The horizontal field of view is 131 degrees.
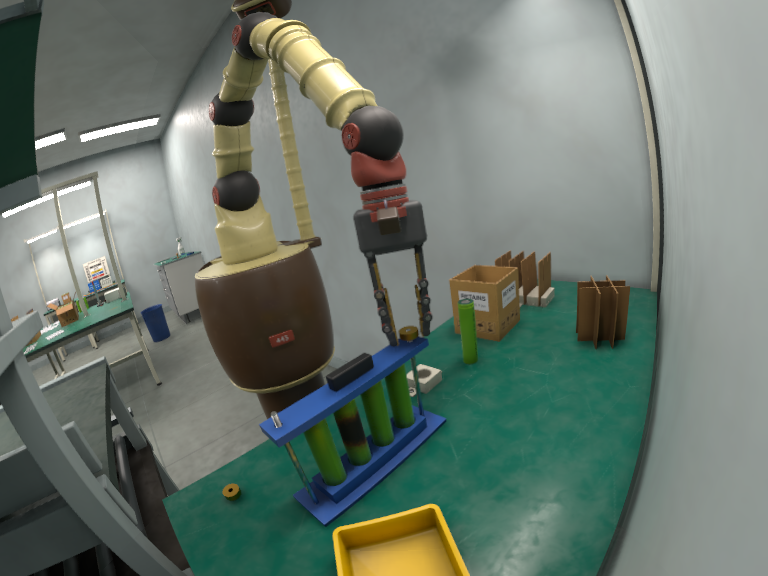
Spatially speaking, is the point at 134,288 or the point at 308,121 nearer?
the point at 308,121

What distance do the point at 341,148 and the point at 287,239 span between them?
2.950 ft

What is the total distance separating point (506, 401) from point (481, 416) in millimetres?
59

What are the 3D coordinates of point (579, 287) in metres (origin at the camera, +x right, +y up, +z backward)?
(0.443, 0.001, -0.671)

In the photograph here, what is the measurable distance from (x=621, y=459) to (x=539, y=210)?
2.869 ft

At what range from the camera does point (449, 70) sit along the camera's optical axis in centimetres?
105.3

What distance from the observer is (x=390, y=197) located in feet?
1.358

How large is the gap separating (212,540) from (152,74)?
394.5 cm

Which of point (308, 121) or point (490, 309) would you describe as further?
point (308, 121)

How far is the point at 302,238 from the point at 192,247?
4.419 m

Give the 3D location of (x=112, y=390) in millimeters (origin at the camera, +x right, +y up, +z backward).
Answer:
(-882, -333, -800)

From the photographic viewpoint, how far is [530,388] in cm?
56.6

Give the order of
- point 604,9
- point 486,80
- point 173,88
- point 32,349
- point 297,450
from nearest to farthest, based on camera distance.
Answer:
point 297,450 < point 604,9 < point 486,80 < point 32,349 < point 173,88

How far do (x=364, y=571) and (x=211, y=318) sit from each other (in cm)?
66.8

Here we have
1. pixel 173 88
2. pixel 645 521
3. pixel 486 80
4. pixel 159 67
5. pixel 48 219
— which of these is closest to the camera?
pixel 645 521

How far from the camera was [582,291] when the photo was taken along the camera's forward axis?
63.5cm

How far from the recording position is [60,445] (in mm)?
243

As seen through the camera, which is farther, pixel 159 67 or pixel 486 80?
pixel 159 67

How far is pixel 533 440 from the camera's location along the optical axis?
1.455ft

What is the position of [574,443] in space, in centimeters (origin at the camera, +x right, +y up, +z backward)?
(28.7, -23.4, -41.0)

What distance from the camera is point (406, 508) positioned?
0.378m

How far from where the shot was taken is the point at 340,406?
0.389 meters

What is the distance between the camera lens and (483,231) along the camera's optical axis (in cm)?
122.0
